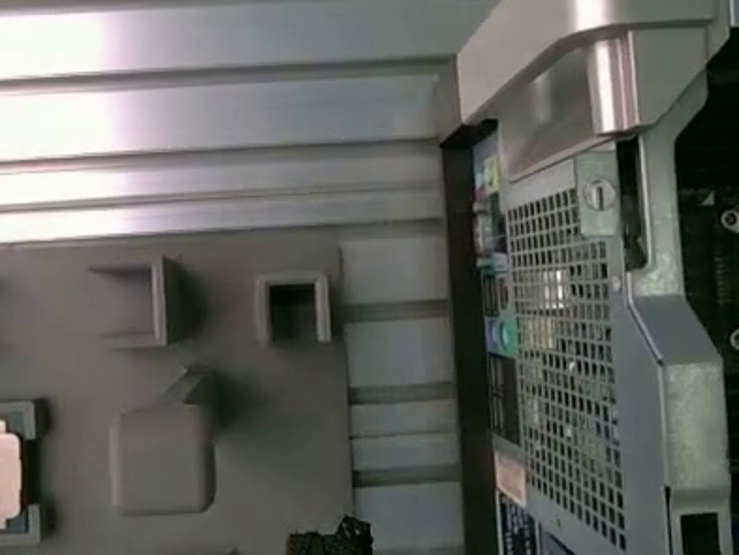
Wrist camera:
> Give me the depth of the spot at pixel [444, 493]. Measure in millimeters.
Estimated at 366 mm.
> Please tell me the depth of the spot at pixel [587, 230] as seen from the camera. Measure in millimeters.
216 mm from the camera.
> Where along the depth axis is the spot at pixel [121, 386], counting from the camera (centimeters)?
34.0 cm.
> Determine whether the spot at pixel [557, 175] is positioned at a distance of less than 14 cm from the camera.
no
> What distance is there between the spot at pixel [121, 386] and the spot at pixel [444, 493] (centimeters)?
It's about 16.3 cm.
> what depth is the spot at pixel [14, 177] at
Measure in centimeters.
It's 34.2 cm away.
